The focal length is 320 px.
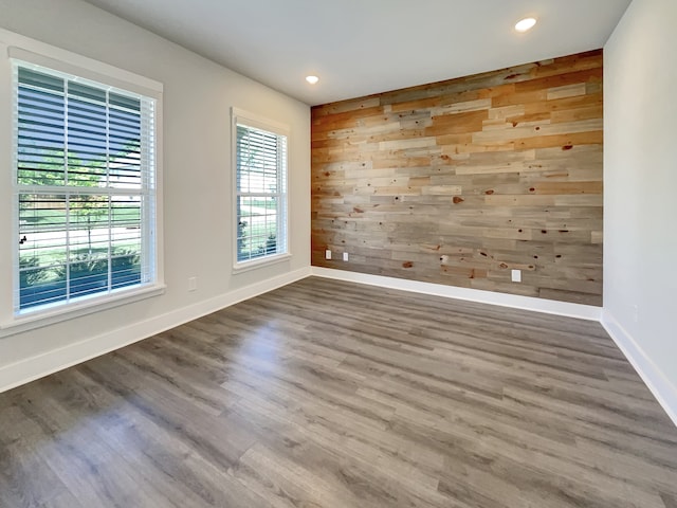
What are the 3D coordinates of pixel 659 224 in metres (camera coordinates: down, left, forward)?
(-0.18, -2.02, 2.01)

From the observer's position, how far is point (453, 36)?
285cm

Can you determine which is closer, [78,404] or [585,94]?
[78,404]

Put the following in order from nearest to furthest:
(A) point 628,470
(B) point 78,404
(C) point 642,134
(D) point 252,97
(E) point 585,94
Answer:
(A) point 628,470, (B) point 78,404, (C) point 642,134, (E) point 585,94, (D) point 252,97

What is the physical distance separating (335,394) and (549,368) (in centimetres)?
158

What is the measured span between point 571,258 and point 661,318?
1468 mm

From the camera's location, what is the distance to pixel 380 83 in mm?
3965

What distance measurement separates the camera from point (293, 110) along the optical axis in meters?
4.58

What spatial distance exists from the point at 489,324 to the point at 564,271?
1060 millimetres

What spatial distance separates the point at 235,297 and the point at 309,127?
9.35 ft

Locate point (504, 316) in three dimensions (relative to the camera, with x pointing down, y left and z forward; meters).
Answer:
(0.66, -1.75, 3.37)

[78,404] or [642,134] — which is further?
[642,134]

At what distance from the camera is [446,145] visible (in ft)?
12.9

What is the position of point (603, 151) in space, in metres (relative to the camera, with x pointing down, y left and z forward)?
(-1.00, -2.59, 3.12)

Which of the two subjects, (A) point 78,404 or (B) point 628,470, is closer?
(B) point 628,470

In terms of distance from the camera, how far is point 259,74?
369cm

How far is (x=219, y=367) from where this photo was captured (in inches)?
91.1

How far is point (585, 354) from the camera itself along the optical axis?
100 inches

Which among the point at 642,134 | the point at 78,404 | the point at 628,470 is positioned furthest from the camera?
the point at 642,134

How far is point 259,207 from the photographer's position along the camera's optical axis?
13.7ft

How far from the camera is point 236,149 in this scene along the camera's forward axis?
3.69 meters

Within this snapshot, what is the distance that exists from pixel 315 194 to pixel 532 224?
119 inches

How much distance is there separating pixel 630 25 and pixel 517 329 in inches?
101
